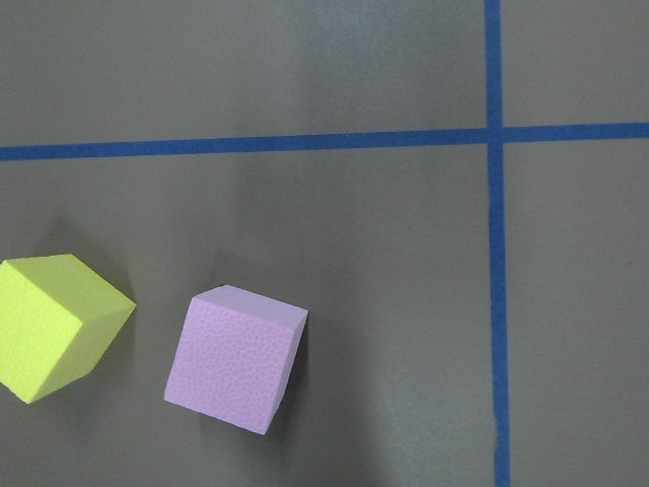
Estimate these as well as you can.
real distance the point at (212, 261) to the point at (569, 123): 10 inches
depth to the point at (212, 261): 13 inches
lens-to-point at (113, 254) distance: 13 inches
